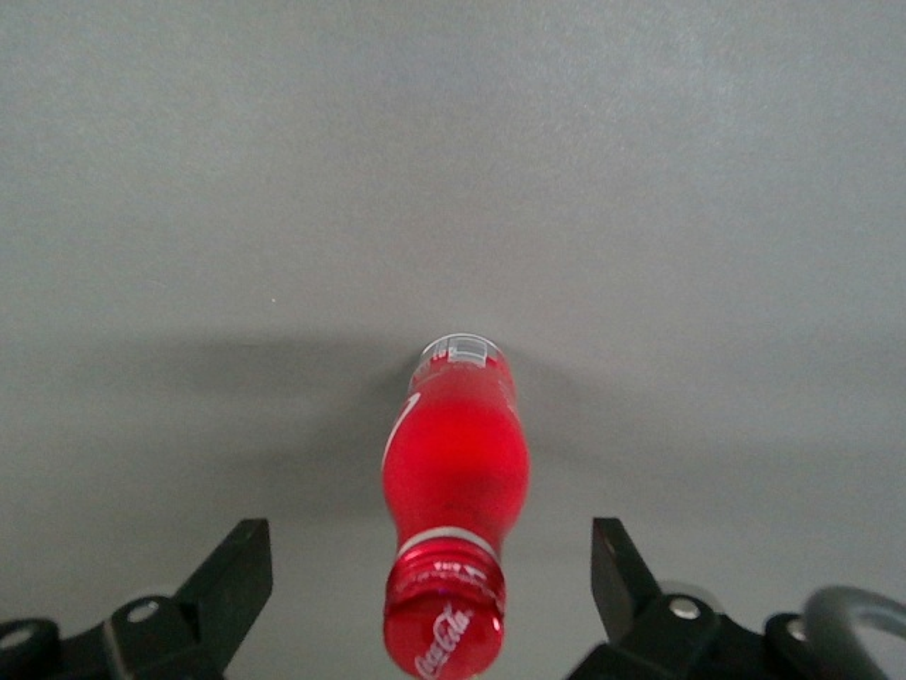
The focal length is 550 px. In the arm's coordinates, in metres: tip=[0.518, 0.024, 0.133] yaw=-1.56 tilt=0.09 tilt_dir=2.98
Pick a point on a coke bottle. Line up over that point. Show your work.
Coke bottle: at (453, 482)
Where the gripper would land: (425, 528)
Offset right in the image ≈ 0.008 m
Offset up in the image ≈ 0.015 m
Image right, in the arm's axes = (cos(yaw), sin(yaw)) = (cos(-1.56), sin(-1.56)) = (0.011, -1.000)
Image up, in the arm's axes = (-sin(yaw), cos(yaw)) = (1.000, 0.011)
Move = offset right × image right + offset up × image up = 0.008 × (0.011, -1.000) + 0.015 × (1.000, 0.011) = (0.015, -0.008) m
New position = tip + move = (0.518, 0.024) + (0.015, -0.008) = (0.533, 0.016) m
Distance to move = √(0.015² + (-0.008)²) = 0.017 m
Lined up to begin with (within 0.02 m)? 0.017 < 0.02, so yes
